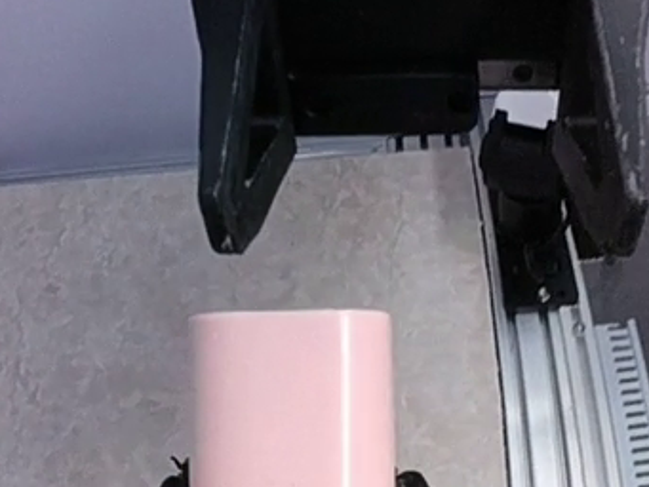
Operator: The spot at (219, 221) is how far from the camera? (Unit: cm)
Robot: 12.5cm.
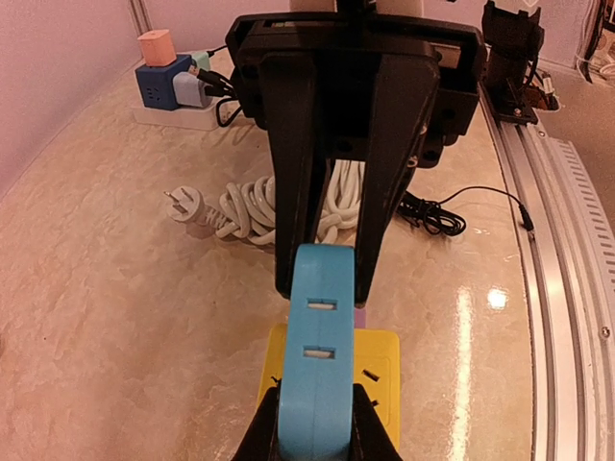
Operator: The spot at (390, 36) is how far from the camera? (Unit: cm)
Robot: 10.1cm.
